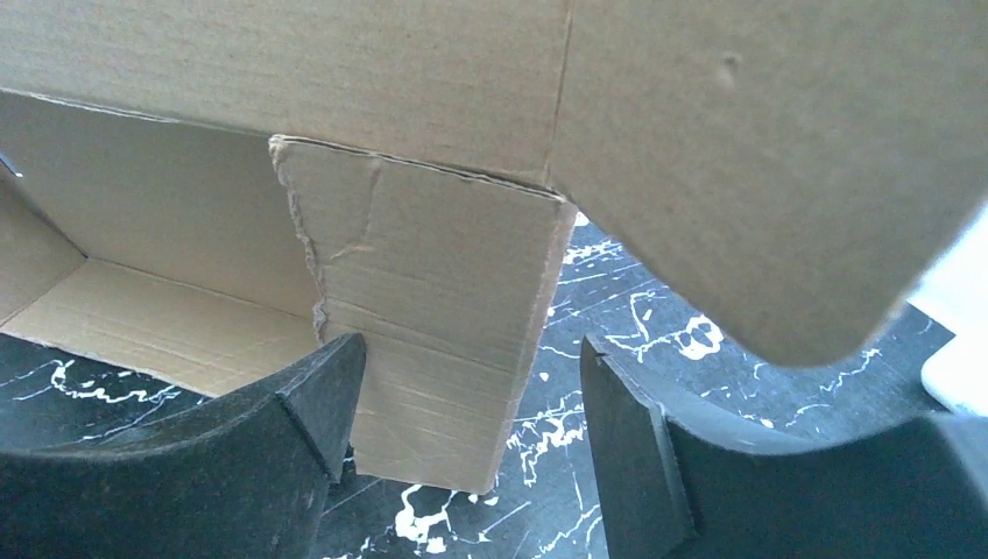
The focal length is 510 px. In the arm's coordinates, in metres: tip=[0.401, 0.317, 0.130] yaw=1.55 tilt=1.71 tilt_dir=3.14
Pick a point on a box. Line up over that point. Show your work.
Box: pixel (372, 87)
Going straight down, the gripper lands at: (449, 448)
Gap right in the picture: about -0.026 m
Gap up in the picture: about -0.011 m, after correcting for the viewing angle (in raw pixels, the point is above the landing spot)
Picture right, in the arm's axes = (cos(yaw), sin(yaw)) = (cos(1.55), sin(1.55)) = (0.021, 1.000)
Picture up, in the arm's axes = (-sin(yaw), cos(yaw)) = (-1.000, 0.021)
Move = gap right * picture right + gap up * picture up = -0.026 * (0.021, 1.000) + (-0.011) * (-1.000, 0.021) = (0.010, -0.026) m
New position = tip + move = (0.401, 0.317) + (0.010, -0.026) = (0.411, 0.291) m
Length of the move = sqrt(0.010^2 + (-0.026)^2) = 0.028 m
Lined up before moving (within 0.02 m)? 0.028 >= 0.02, so no
